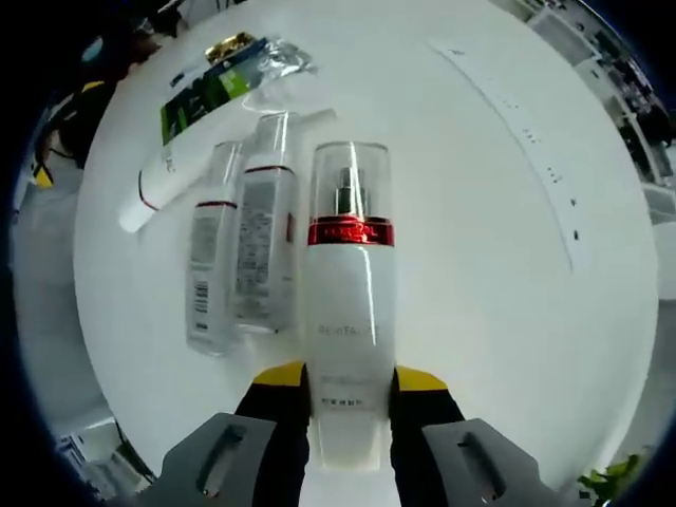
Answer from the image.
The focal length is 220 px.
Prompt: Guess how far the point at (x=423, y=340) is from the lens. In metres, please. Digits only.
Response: 0.123

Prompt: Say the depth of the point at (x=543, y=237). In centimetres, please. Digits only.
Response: 12.8

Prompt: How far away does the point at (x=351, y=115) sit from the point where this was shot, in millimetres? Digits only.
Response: 133

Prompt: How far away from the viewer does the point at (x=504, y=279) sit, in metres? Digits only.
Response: 0.125

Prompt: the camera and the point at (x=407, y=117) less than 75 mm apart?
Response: no

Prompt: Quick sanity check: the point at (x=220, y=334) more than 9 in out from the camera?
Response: no

